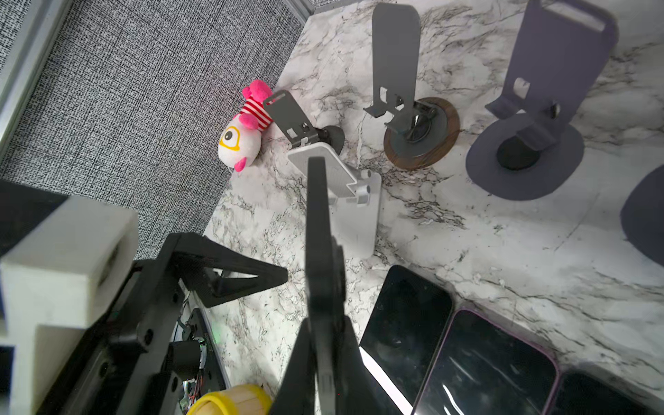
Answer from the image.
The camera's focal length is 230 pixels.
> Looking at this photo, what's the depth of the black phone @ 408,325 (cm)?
23.6
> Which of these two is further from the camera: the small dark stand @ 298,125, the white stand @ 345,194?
small dark stand
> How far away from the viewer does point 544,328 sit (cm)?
18.2
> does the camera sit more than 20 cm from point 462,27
yes
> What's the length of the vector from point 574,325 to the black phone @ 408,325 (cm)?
12.3
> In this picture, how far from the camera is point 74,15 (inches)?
16.7
